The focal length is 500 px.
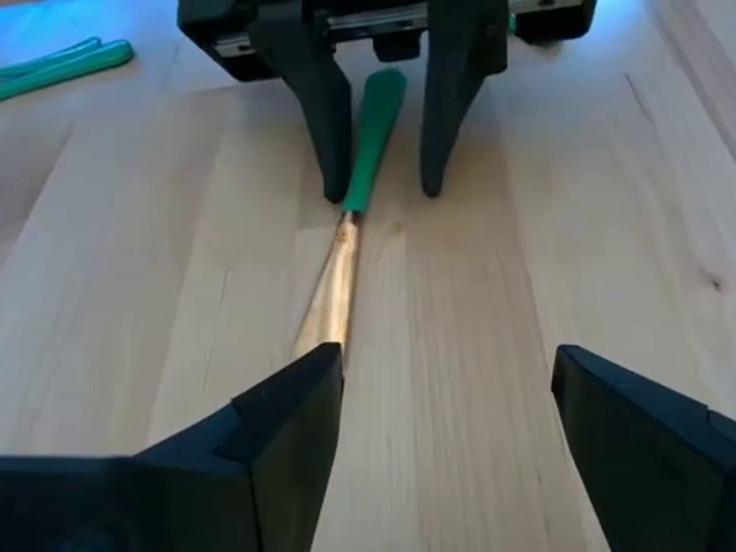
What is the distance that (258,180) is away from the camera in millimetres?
242

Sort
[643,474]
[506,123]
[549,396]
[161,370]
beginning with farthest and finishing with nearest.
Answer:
1. [506,123]
2. [161,370]
3. [549,396]
4. [643,474]

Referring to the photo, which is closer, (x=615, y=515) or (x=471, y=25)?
(x=615, y=515)

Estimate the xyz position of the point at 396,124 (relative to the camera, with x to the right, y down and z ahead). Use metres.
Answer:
(0.014, -0.076, 0.250)

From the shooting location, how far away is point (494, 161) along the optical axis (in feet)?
0.736

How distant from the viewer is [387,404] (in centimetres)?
16.8

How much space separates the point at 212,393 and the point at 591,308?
0.140 meters

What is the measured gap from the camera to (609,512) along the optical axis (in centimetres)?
8.1

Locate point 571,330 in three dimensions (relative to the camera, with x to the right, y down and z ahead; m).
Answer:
(0.072, 0.019, 0.172)

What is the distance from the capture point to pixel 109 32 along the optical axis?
1.154 ft

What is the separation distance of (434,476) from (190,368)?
0.098m

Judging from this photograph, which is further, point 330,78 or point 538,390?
point 330,78

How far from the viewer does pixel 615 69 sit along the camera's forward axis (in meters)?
0.248

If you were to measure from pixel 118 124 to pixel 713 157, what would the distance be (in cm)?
30.4

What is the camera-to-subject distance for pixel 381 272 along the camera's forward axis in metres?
0.199

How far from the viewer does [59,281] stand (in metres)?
0.225

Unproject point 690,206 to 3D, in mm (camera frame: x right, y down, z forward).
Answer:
(131, -28, 194)

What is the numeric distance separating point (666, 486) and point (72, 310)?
0.734ft

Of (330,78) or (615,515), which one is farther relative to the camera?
(330,78)

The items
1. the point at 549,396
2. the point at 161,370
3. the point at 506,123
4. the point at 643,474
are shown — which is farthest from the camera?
the point at 506,123

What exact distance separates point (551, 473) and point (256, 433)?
0.371ft

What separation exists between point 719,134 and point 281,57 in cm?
19.6

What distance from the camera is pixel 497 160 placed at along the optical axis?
0.225m
